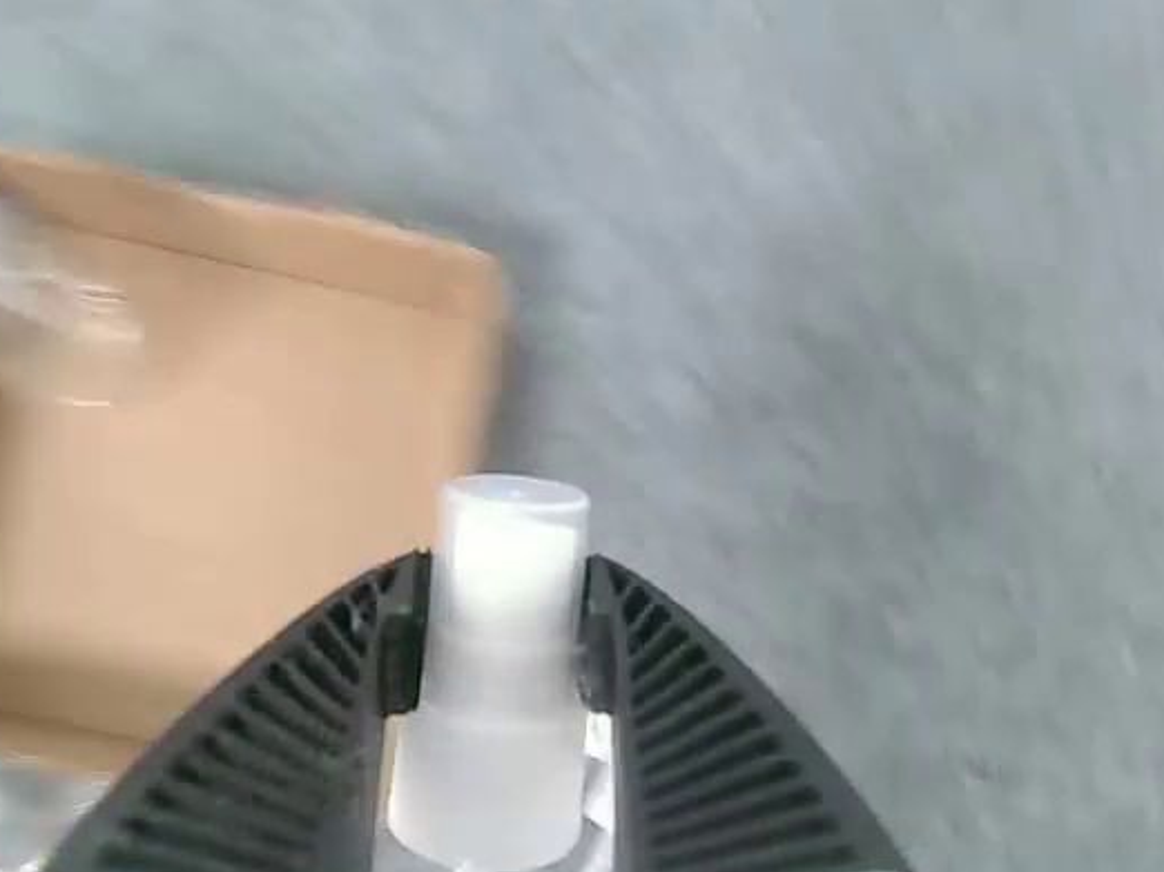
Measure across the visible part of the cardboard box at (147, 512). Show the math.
Actual size ~ 17.7 cm
Edges: (94, 769), (214, 195)
Apparent size = sqrt((214 - 94)**2 + (769 - 195)**2) = 586 px
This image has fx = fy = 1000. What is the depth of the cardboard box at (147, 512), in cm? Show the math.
Depth = focal length * actual size / apparent size = 1000 * 17.7 / 586 = 30.2 cm
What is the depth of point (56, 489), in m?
0.335
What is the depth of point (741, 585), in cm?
36.9
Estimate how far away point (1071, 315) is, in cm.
39.2
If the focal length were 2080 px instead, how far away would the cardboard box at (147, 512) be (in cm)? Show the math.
Depth = focal length * actual size / apparent size = 2080 * 17.7 / 586 = 62.8 cm
